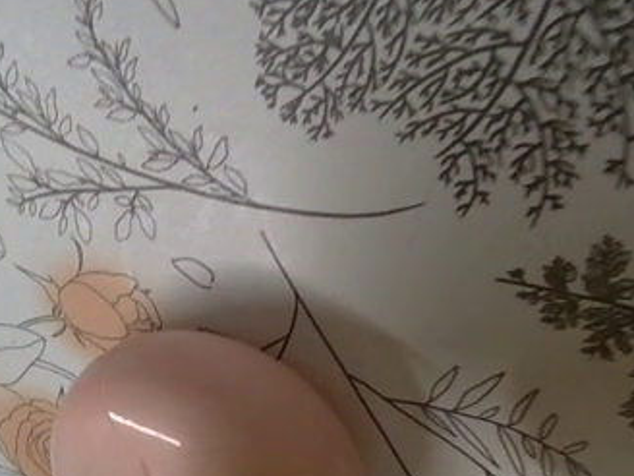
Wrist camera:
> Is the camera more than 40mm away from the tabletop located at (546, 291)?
yes
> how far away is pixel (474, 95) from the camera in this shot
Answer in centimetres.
8.7cm
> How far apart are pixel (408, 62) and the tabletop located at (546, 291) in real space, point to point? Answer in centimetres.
3.2cm
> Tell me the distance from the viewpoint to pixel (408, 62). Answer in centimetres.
8.8cm
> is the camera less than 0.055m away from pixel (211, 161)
no
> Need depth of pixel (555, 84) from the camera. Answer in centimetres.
8.4cm
